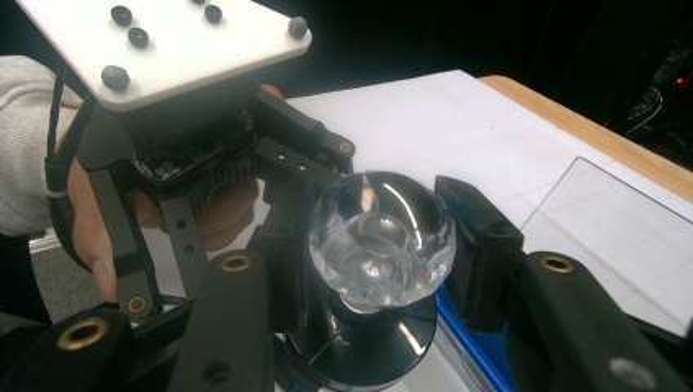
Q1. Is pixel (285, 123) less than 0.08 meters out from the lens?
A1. nope

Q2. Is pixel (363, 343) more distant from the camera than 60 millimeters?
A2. yep

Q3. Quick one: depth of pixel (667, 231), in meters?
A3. approximately 0.316 meters

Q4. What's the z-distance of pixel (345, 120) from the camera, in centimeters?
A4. approximately 44.4 centimeters

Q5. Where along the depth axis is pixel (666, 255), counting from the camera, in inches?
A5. approximately 11.6 inches

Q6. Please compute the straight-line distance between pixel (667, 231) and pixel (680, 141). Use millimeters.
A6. approximately 1798 millimeters

